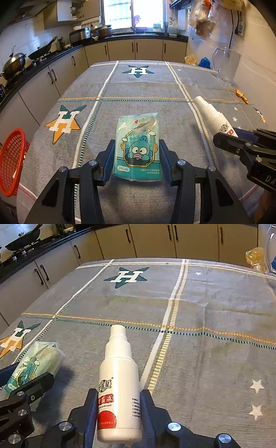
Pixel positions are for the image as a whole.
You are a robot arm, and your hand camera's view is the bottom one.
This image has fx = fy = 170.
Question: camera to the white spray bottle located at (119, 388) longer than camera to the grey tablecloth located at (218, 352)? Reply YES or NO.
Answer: NO.

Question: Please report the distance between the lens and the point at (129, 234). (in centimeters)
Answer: 131.3 cm.

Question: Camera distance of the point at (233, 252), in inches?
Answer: 42.5 in.

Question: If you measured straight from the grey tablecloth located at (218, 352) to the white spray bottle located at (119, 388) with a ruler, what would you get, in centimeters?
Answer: 13.5 cm.

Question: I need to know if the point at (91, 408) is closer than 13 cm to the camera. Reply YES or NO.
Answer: YES.

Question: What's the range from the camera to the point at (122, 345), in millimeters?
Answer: 133 mm.

